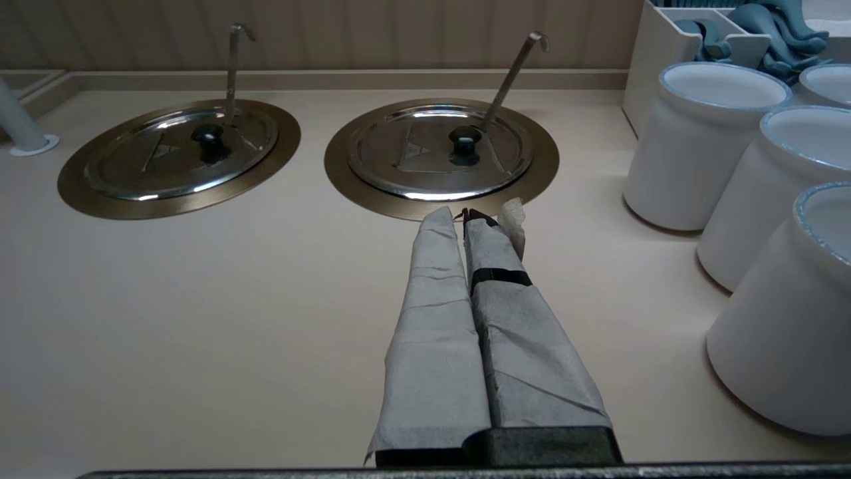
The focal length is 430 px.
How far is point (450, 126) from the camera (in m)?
0.60
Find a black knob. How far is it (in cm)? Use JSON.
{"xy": [208, 140], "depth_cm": 55.3}
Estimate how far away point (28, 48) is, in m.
0.72
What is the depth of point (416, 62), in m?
0.70
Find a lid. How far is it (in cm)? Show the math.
Location: (412, 160)
Opposite edges: (348, 159), (532, 144)
Span in the image = √((532 − 348)² + (159 − 144)²) = 185 px
True span ≈ 23.2 cm
Depth = focal length × true span ÷ span in the image = 430 × 23.2 ÷ 185 = 53.9 cm
